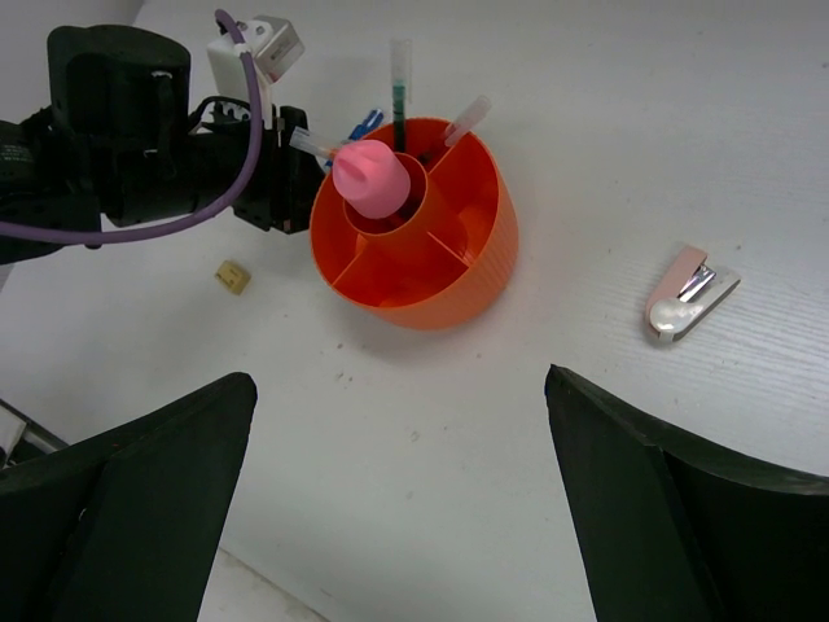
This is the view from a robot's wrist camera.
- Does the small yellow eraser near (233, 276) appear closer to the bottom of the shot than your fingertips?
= no
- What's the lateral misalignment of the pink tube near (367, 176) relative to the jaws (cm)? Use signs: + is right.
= -2.3
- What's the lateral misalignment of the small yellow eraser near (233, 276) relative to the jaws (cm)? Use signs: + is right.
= -17.8
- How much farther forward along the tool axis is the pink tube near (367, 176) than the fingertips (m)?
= 0.175
